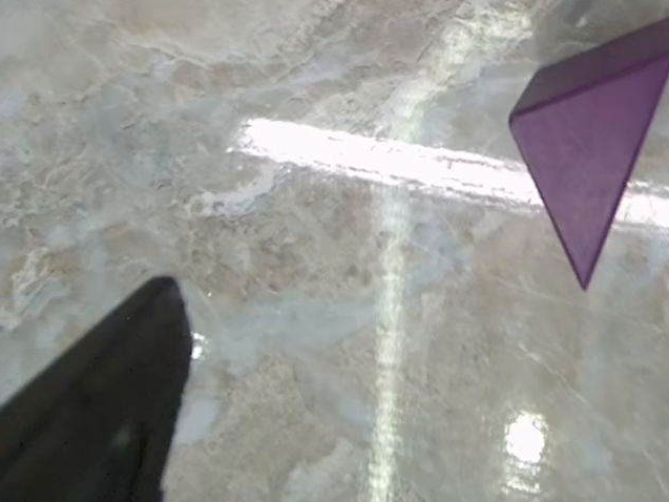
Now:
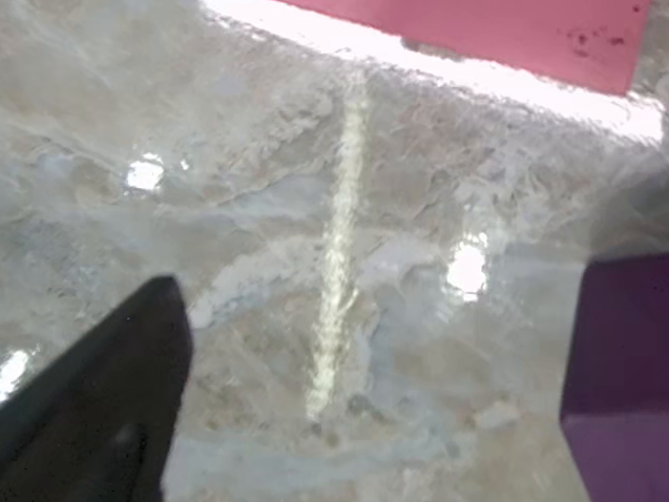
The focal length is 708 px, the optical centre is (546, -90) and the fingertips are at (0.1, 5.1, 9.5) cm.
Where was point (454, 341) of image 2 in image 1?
[452, 162]
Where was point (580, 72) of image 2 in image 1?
out of view
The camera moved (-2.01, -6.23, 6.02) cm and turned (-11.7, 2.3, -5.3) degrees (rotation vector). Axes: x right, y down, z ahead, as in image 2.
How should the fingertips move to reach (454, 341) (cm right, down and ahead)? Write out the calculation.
In image 1: (452, 162)
Lens distortion: small
Without the rotation = (452, 162) rotated by (11.7, -2.3, 5.3) degrees = (413, -1)
Parallax in y = -1 - 341 = -342 px
Pixels from centre = -1 - (-90) = 89 px
Depth = (focal length · move down - pixels from centre · move ahead) / parallax = (708 · (-6.23) - 89 · 6.02) / (-342) = (-4410.84 - 535.78) / (-342) = -4946.62 / (-342) = 14.5 cm
Right of the camera ≈ -1.9 cm
Down from the camera ≈ 8.2 cm
From the fingertips = (right, down, depth) - fingertips = (-1.9, 8.2, 14.5) - (0.1, 5.1, 9.5) = (-2.0, 3.1, 5.0) cm
Would the fingertips close on that exact spot? no
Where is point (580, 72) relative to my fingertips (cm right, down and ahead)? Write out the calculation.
In image 1: out of view, so can't triangulate
Depth ≈ 10.7 cm
Right of the camera = (x - centre x) · depth / focal length = (580 - 546) · 10.7 / 708 = 0.5 cm
Down from the camera = (y - centre y) · depth / focal length = (72 - (-90)) · 10.7 / 708 = 2.4 cm
From the fingertips = (right, down, depth) - fingertips = (0.5, 2.4, 10.7) - (0.1, 5.1, 9.5) = (0.4, -2.7, 1.2) cm
Would the fingertips close on that exact spot? no
